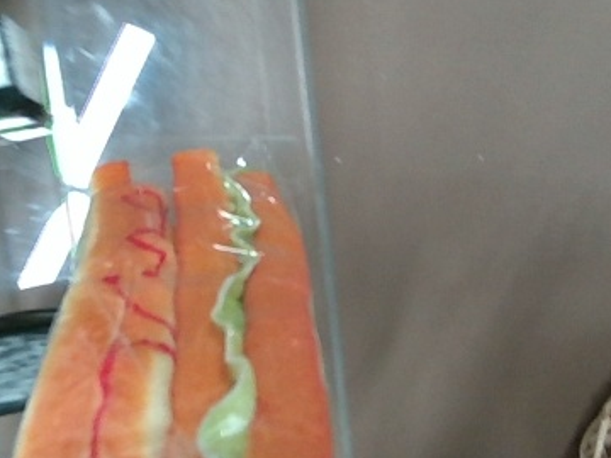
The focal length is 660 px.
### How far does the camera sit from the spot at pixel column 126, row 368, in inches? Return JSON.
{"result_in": 4}

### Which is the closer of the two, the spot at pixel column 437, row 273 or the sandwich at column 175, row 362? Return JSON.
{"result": "sandwich at column 175, row 362"}

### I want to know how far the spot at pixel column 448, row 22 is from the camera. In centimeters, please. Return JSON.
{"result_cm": 34}

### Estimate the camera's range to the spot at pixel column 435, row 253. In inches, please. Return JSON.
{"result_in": 14}

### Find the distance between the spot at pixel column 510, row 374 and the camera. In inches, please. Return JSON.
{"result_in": 14}

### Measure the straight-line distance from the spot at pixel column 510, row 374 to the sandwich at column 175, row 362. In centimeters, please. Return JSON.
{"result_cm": 28}

